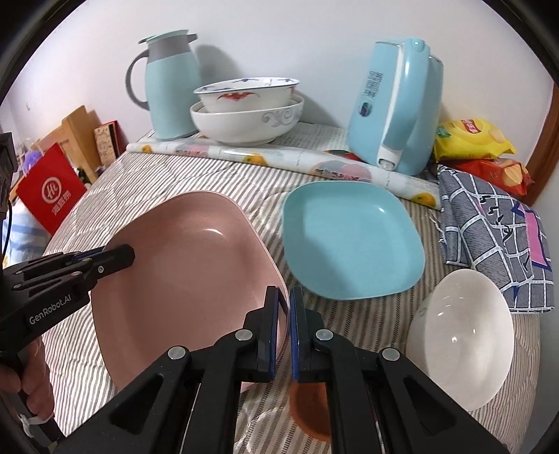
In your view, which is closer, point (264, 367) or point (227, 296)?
point (264, 367)

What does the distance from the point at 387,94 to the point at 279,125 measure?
163 millimetres

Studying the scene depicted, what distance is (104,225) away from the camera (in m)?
0.25

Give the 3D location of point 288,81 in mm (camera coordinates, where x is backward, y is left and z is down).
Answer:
(-329, -8, -295)

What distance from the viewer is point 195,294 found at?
0.509 ft

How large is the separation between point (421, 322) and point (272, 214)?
193mm

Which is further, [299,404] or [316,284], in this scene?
[316,284]

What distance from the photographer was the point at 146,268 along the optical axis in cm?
15.5

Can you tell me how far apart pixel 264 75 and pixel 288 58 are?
65 millimetres

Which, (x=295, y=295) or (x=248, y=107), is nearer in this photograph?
(x=295, y=295)

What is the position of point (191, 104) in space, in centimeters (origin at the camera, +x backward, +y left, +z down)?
(-34.4, 18.6, -26.8)

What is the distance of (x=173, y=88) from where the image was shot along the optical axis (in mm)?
298

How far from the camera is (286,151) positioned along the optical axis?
0.29 meters

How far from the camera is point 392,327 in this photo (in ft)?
0.56

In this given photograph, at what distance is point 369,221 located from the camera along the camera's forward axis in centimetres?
23.5

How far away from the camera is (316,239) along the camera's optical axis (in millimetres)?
223

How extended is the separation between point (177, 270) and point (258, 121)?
22.2 cm
